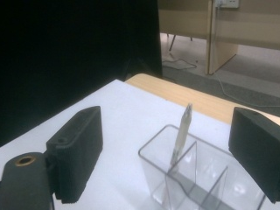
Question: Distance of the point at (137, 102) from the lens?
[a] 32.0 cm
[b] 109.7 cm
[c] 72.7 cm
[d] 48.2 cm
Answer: [d] 48.2 cm

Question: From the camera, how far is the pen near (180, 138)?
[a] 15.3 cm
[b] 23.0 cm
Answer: [b] 23.0 cm

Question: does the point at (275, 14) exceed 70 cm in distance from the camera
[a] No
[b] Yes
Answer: [b] Yes

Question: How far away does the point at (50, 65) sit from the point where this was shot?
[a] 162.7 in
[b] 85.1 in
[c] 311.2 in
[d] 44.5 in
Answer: [d] 44.5 in

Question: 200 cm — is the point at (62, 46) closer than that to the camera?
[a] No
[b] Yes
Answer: [b] Yes

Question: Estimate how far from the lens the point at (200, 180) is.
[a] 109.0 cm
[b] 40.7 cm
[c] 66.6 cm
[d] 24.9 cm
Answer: [d] 24.9 cm

